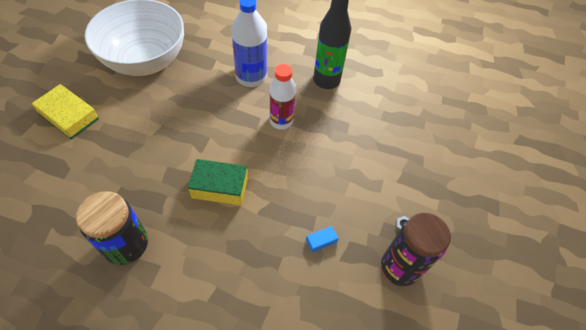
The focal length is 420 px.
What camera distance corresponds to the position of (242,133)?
81.2 cm

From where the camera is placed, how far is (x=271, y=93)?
752 mm

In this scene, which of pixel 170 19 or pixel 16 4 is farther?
pixel 16 4

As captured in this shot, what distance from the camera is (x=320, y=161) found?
787mm

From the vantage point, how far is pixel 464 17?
1.040m

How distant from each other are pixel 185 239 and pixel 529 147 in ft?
2.244

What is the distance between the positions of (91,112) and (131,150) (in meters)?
0.106

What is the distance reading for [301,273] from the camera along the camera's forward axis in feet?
2.197

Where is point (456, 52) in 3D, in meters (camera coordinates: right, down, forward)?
(0.380, -0.261, 0.968)

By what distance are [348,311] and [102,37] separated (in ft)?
2.402

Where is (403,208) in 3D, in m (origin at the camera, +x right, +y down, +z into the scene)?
(0.198, 0.078, 0.742)

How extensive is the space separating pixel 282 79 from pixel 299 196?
0.208m

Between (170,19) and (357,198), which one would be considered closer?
(357,198)

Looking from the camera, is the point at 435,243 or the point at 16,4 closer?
the point at 435,243

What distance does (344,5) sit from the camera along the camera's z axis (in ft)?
2.396

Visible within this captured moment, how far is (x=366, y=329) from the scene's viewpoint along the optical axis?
62.8cm

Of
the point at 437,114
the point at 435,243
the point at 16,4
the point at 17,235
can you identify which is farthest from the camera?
the point at 16,4

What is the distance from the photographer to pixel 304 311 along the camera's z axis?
63.8 centimetres

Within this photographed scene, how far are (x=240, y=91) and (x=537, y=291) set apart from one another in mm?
651

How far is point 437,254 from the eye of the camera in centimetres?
55.0

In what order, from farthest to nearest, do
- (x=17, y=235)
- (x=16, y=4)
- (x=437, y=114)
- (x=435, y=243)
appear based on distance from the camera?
(x=16, y=4) > (x=437, y=114) > (x=17, y=235) > (x=435, y=243)

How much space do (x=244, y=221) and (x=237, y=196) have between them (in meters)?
0.046

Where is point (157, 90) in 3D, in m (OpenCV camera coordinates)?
(-0.281, -0.154, 0.860)
